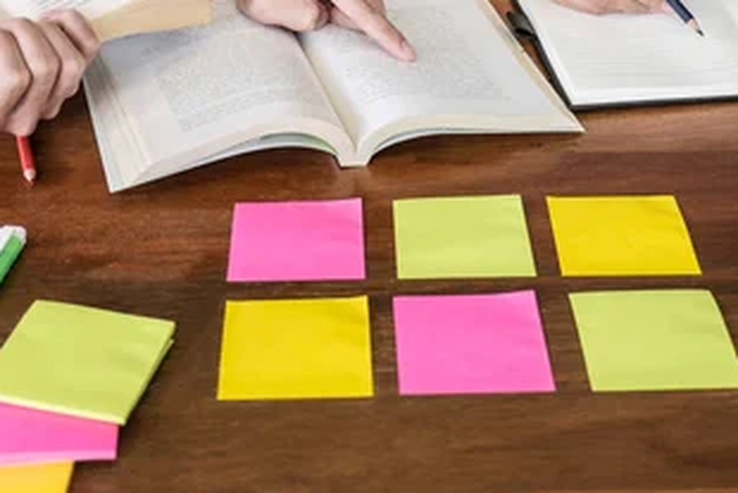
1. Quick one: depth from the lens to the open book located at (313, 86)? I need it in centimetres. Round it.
Estimated at 92 centimetres.
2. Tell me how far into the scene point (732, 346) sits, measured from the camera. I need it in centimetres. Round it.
I'd say 77 centimetres.
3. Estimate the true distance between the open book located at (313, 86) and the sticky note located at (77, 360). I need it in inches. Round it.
Around 9 inches.
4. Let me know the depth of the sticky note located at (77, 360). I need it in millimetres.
Around 761 millimetres.
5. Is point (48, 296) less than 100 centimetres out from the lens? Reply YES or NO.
YES.
